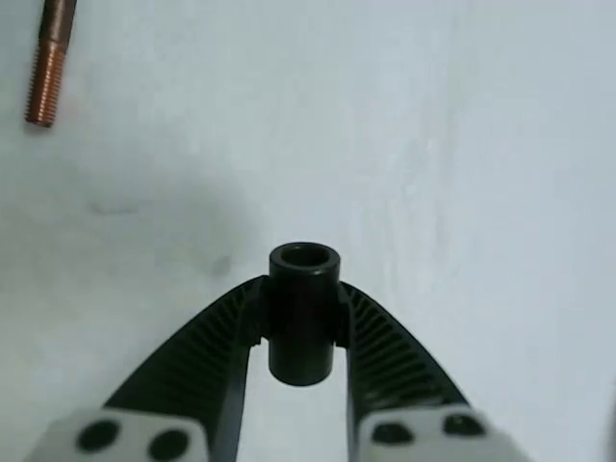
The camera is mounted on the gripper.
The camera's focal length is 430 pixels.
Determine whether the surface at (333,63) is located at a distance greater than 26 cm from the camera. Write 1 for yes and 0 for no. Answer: 0
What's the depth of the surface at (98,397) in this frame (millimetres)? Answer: 166 mm.
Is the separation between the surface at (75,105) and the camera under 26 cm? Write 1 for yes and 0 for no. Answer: 1
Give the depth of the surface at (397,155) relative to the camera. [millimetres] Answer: It's 183 mm away.
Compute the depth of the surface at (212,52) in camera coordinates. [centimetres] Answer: It's 17.3 cm away.
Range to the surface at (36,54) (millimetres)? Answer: Depth: 165 mm.
